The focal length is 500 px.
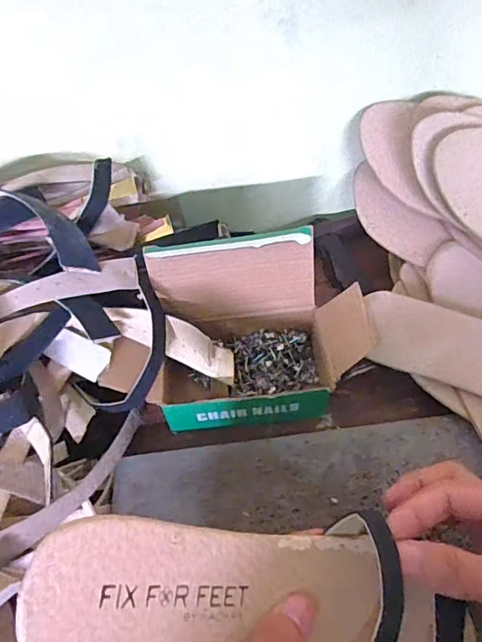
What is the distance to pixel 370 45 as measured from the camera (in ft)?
1.182

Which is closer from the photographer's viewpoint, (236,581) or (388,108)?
(236,581)

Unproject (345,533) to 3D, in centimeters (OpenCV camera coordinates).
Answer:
(5.3, 10.7, 25.0)

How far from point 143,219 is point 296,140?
0.148 metres

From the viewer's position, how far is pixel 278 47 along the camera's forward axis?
35.9 cm

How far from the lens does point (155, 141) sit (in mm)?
416

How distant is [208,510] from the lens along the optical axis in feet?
1.082

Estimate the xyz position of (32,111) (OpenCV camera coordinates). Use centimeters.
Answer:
(-17.9, -18.0, 42.5)

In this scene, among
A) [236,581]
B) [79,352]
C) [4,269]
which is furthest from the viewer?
[4,269]

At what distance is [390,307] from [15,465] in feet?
0.924

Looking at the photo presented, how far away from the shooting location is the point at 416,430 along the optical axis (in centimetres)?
35.2

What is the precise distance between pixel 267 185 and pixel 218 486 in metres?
0.271

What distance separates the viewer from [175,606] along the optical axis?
0.201 metres

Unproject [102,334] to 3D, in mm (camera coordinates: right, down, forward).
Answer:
(-91, 9, 324)

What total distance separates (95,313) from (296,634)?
0.213 metres

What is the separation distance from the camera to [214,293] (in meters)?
0.371

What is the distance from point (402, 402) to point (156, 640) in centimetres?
24.8

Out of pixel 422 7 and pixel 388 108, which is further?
pixel 388 108

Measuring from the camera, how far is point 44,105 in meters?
0.423

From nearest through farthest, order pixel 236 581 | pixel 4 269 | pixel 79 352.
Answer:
1. pixel 236 581
2. pixel 79 352
3. pixel 4 269

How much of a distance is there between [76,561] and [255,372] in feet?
0.734

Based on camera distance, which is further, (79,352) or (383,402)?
(383,402)

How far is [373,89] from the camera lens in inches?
15.32
